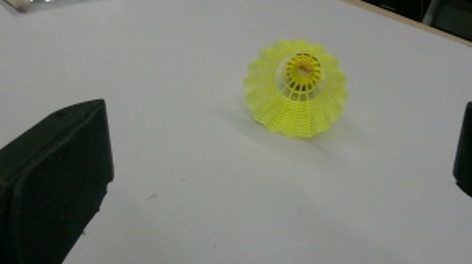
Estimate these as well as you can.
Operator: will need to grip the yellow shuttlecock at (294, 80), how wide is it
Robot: I'd estimate 6.3 centimeters.
